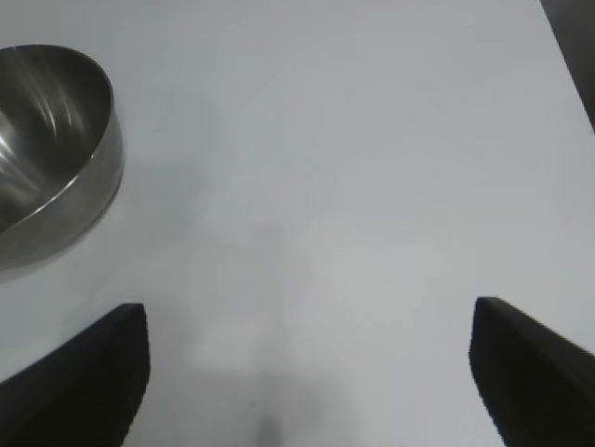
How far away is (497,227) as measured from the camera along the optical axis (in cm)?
38.0

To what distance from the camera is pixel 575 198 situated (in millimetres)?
391

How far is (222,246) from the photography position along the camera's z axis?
385mm

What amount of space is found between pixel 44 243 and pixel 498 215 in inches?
13.76

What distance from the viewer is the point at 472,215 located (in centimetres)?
38.7

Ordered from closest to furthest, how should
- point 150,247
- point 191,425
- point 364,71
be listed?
1. point 191,425
2. point 150,247
3. point 364,71

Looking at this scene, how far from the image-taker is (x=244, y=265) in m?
0.373

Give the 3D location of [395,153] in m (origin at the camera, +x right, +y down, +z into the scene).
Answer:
(0.086, -0.054, 0.431)

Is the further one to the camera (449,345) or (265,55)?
(265,55)

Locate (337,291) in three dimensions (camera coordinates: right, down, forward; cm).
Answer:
(2.7, 5.9, 35.5)

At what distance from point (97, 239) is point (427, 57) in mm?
368

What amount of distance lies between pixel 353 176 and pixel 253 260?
11.7 cm

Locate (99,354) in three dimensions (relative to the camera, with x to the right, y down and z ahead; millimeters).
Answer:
(-40, 28, 95)

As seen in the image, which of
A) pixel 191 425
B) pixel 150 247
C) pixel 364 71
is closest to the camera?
pixel 191 425

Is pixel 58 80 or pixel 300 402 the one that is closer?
pixel 300 402

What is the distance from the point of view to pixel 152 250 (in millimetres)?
387

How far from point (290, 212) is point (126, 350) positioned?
29.6 centimetres

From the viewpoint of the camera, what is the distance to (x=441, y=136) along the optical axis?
43.9cm

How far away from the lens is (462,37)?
0.516m

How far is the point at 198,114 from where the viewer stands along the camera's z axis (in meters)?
0.477

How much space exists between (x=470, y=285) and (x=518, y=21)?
1.095 feet

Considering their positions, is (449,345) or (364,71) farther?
(364,71)

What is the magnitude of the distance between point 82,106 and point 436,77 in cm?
34.1
